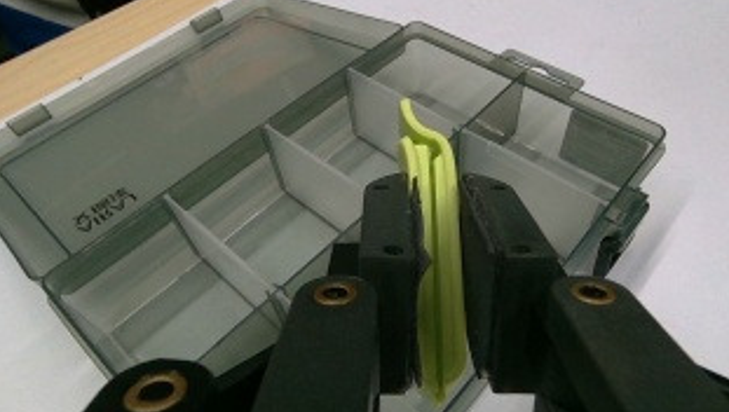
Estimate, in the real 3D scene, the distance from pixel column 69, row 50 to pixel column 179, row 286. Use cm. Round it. 26 cm.
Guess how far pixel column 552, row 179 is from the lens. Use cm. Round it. 18 cm.
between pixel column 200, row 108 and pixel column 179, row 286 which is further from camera Pixel column 200, row 108.
